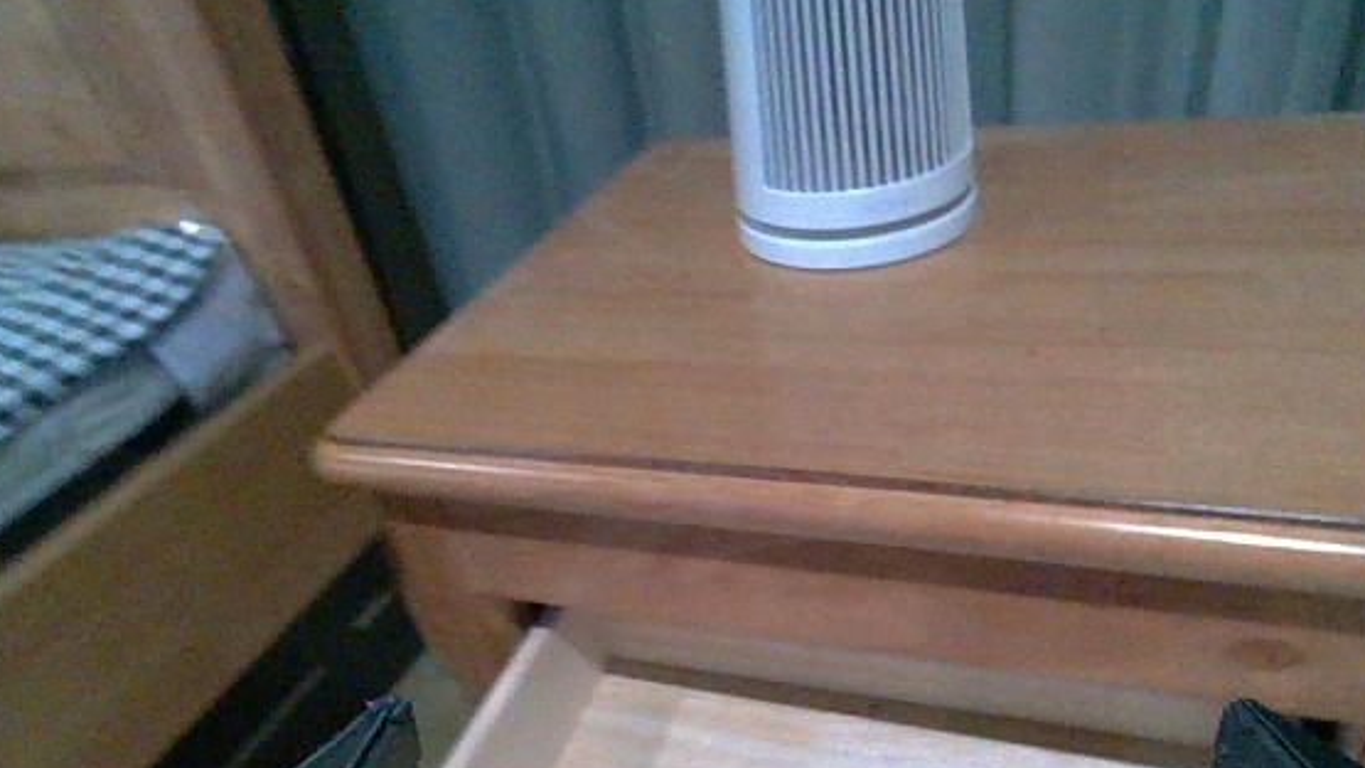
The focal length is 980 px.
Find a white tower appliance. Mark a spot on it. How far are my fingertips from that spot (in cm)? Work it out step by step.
Where the fingertips would meet: pixel (808, 736), depth ≈ 10.0 cm
White tower appliance: pixel (842, 13), depth ≈ 43.1 cm
Ahead = object depth − fingertip depth = 43.1 − 10.0 = 33.1 cm
Right of the fingertips ≈ 4.1 cm
Down from the fingertips ≈ -24.5 cm
Distance = √(ahead² + right² + down²) = √(33.1² + 4.1² + (-24.5)²) = 41.4 cm
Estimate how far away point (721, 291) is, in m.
0.49
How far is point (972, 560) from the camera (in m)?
0.35
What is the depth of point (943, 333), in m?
0.43
